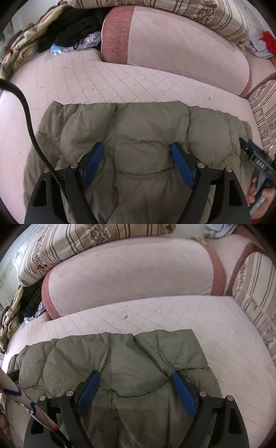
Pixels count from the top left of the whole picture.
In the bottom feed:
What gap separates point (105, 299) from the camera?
0.31 m

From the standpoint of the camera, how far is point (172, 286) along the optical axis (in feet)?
0.96

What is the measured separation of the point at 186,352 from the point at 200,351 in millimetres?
21

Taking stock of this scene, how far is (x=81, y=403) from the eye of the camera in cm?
6.5

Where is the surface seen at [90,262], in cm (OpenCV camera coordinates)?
(-14.0, -25.1, 23.3)

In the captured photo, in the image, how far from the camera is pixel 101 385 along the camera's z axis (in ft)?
0.38

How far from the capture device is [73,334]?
9.81 inches

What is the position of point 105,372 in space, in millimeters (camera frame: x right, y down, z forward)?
(-37, 37, 122)

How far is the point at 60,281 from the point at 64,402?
0.38 meters

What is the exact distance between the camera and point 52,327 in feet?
0.97

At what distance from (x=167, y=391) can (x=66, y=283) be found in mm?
395

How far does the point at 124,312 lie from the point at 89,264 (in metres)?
0.20

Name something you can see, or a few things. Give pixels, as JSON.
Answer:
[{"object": "pillow", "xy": [77, 239]}]

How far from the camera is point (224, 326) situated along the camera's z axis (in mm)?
204

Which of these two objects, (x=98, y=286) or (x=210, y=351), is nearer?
(x=210, y=351)

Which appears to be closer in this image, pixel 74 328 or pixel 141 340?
pixel 141 340

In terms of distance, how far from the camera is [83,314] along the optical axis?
0.986 feet

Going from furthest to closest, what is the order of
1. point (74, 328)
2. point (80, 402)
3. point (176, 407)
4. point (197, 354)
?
point (74, 328), point (197, 354), point (176, 407), point (80, 402)
